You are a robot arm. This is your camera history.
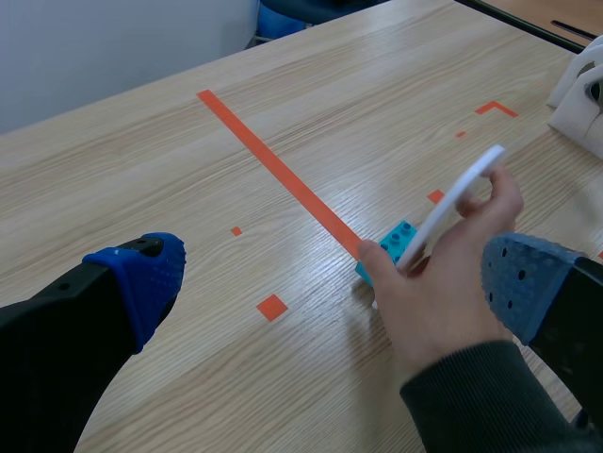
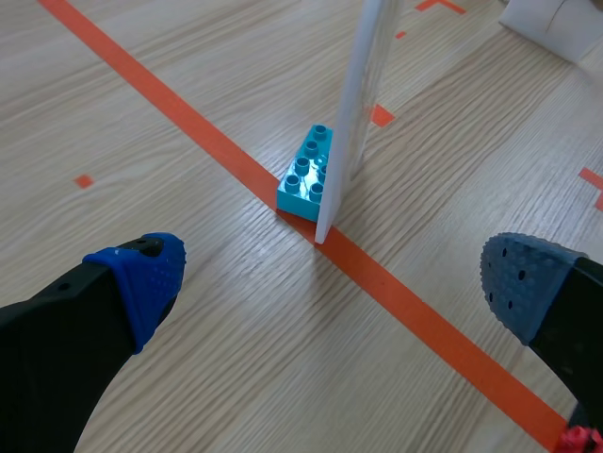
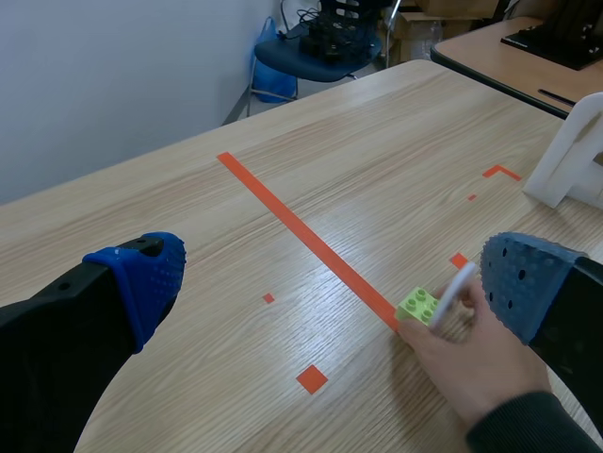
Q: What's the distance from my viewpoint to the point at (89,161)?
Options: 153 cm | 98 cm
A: 98 cm
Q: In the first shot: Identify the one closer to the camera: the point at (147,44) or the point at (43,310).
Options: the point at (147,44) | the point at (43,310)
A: the point at (43,310)
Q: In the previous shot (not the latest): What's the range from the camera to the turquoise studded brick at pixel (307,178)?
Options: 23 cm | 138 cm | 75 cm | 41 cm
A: 23 cm
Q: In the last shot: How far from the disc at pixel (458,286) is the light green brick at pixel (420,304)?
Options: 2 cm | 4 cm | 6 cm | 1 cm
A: 4 cm
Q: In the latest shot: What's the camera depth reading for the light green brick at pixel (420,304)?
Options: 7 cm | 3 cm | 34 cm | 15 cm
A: 34 cm
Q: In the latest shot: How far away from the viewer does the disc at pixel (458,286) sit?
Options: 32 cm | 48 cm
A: 32 cm
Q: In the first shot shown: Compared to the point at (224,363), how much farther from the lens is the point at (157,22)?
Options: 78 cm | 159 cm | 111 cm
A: 78 cm
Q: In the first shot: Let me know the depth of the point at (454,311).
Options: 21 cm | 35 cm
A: 21 cm
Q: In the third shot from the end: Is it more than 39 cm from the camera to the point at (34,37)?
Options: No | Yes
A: Yes
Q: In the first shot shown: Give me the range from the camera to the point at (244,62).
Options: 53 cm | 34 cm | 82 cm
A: 53 cm
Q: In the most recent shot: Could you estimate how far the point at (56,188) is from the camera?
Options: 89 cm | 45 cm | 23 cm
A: 45 cm
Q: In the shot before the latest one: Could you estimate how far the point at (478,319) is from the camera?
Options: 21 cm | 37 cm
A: 21 cm
